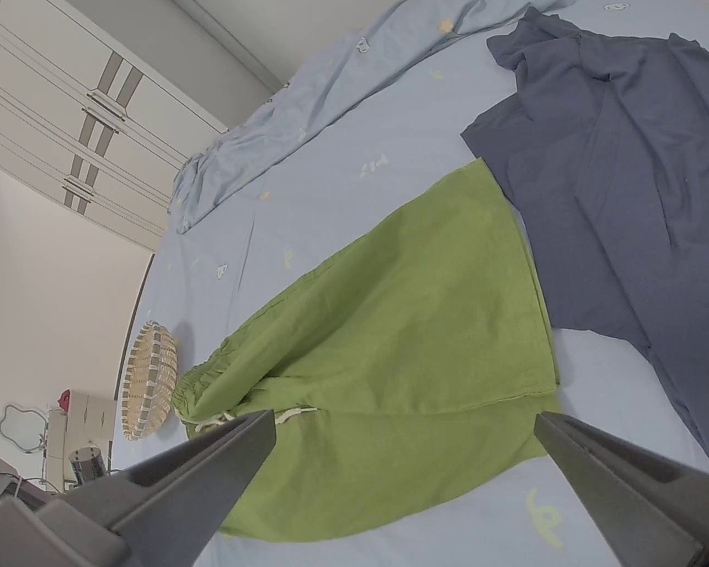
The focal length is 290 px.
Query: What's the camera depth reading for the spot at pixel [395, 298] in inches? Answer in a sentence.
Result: The spot at pixel [395, 298] appears at a camera distance of 11.3 inches.
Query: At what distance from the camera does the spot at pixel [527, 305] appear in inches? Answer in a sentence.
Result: The camera is separated from the spot at pixel [527, 305] by 8.1 inches.
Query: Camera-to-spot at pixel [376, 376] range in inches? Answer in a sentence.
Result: Looking through the camera, the spot at pixel [376, 376] is about 10.2 inches away.
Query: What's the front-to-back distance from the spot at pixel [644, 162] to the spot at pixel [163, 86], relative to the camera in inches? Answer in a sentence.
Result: Relative to the camera, the spot at pixel [163, 86] is deeper than the spot at pixel [644, 162] by 31.4 inches.
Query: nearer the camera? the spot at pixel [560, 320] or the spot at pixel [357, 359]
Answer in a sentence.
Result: For the spot at pixel [560, 320] versus the spot at pixel [357, 359], closer to the camera is the spot at pixel [560, 320].
